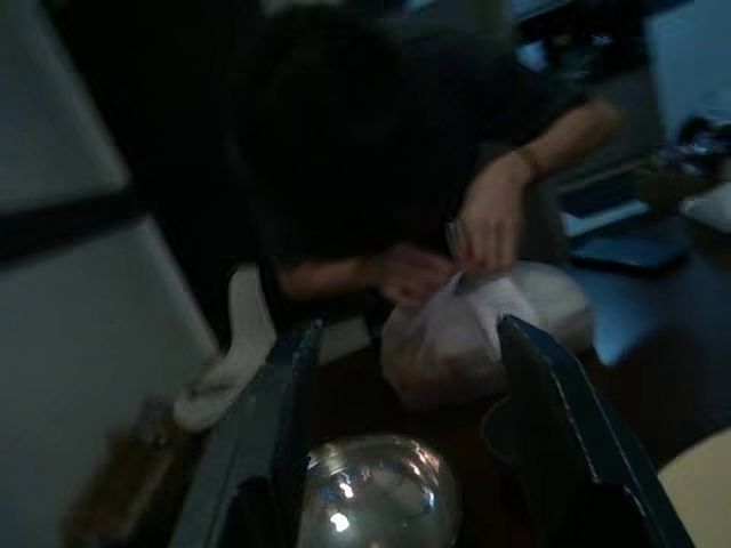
> What distance is the surface at column 509, row 190 from the camera at? I need it in millimeters. No need to be exact.
Estimated at 524 mm.
> Please report the distance between the lens and the surface at column 536, row 396. I need it in millimeters. No need to be exact.
Estimated at 90 mm.
> Next, the distance between the surface at column 536, row 396 and the surface at column 409, row 273. I need it in millimeters. No need to be exact.
Looks like 446 mm.
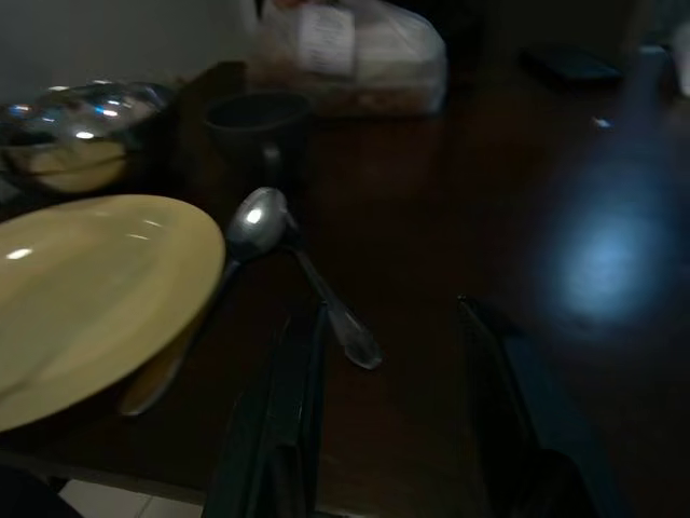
> What distance is the surface at column 276, row 390 from the camera at? I need it in millimeters. No need to be exact.
Estimated at 71 mm.
> Please report the distance between the lens and the surface at column 147, row 350. I need it in millimeters. No need to be exact.
Estimated at 205 mm.
> Next, the distance between the surface at column 198, row 466 and the surface at column 147, row 350. I need it in millimeters. No need to be exact.
Looks like 59 mm.
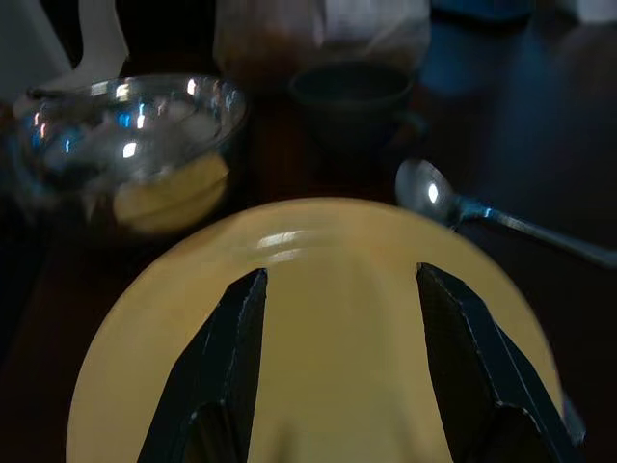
> What distance is the surface at column 362, row 445 from the camera at? I need it in millimeters. No need to be exact.
Estimated at 156 mm.
> Please report the distance between the lens and the surface at column 299, row 231. I need it in millimeters. No need to be exact.
Estimated at 247 mm.
> Next, the distance between the surface at column 152, row 137 and the surface at column 434, row 238. I need it in millimeters. No need to be exact.
Looks like 219 mm.
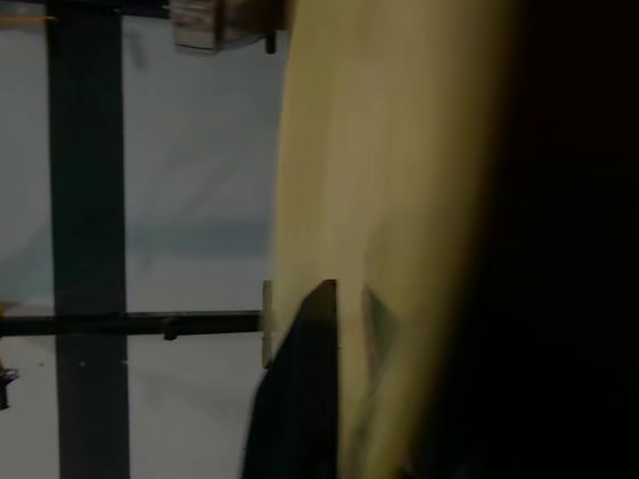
> What distance is the surface at column 452, row 31 from the camera at? I need it in millimeters. No need to be exact.
Estimated at 93 mm.
> Please report the distance between the lens and the surface at column 492, row 123. I need it in millimeters. No need to be exact.
Estimated at 80 mm.
> Next, the distance between the surface at column 49, row 5 and the surface at column 492, row 123. I need it in millimeters. No need to be exact.
Looks like 1156 mm.
